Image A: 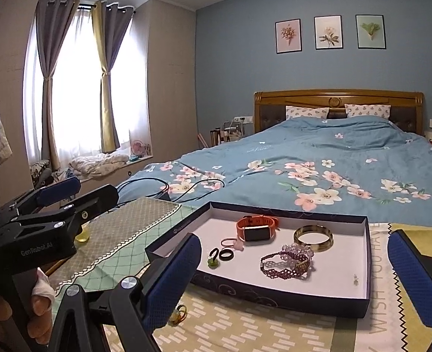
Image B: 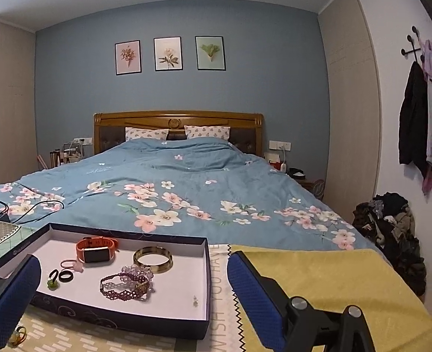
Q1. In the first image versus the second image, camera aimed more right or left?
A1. left

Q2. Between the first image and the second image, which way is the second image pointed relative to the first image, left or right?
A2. right

